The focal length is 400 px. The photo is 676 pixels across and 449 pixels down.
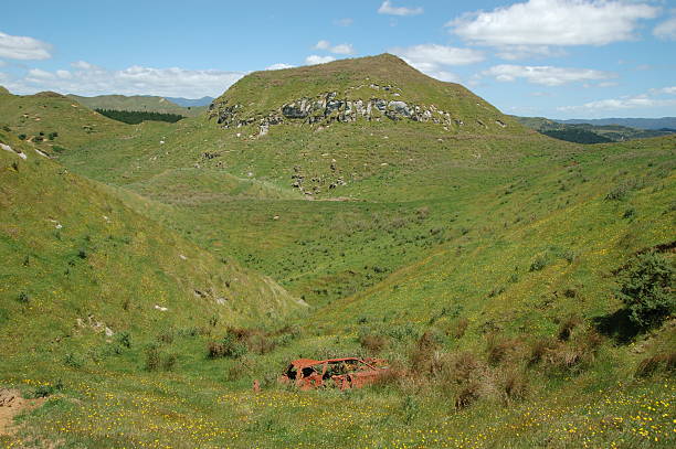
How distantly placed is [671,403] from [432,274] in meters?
18.6

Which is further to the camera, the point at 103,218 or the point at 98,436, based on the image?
the point at 103,218

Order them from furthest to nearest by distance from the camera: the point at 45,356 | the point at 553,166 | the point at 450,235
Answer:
the point at 553,166 > the point at 450,235 > the point at 45,356

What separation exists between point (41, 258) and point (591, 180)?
43250 mm

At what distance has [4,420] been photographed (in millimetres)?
8531

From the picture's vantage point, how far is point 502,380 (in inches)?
452

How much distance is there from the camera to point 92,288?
19.8 metres

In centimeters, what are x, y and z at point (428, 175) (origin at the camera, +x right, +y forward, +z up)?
(1699, 7612, 917)

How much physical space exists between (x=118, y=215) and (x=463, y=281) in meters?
22.3

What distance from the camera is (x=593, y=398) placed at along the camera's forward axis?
374 inches

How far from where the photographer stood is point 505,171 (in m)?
72.0

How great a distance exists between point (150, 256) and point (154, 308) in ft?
14.6

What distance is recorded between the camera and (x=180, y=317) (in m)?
22.5

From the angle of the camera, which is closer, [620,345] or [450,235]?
[620,345]

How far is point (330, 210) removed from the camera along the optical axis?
62.5m

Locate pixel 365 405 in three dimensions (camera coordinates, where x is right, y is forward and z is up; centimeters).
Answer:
(81, 1207, -542)

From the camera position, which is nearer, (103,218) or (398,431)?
(398,431)

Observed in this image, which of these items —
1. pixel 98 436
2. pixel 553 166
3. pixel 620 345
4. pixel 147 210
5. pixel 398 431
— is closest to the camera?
pixel 98 436

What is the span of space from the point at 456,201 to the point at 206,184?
4541 centimetres

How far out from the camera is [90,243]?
22.5m

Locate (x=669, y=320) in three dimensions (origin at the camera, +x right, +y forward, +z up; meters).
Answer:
(9.58, 11.63, -2.77)

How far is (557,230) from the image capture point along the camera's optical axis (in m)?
23.4

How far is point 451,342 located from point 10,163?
25.7m
